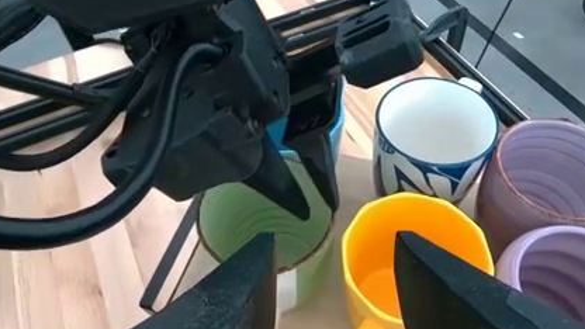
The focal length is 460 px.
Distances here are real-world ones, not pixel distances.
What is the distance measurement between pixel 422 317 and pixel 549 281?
0.830ft

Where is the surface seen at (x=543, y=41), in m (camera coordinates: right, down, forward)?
(1.139, -0.558, 2.055)

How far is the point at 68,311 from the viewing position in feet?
1.675

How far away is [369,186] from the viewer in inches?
16.63

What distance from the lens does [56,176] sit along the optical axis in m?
0.633

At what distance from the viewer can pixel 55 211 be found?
0.596 meters

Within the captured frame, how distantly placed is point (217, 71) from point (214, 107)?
16 mm

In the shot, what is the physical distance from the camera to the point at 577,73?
1913mm

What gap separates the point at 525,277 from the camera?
29.2 centimetres

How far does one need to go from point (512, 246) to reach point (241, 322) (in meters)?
0.244

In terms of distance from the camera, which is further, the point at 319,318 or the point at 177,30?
the point at 319,318

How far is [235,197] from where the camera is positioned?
301 mm

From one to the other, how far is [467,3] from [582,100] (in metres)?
0.772

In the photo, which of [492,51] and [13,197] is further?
[492,51]

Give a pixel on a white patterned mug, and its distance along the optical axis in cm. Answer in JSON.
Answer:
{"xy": [435, 139], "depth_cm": 31.3}

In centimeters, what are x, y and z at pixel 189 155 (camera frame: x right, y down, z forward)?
(-4.0, -0.4, 17.8)

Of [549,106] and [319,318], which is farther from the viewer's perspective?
[549,106]

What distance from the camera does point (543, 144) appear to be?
13.12 inches
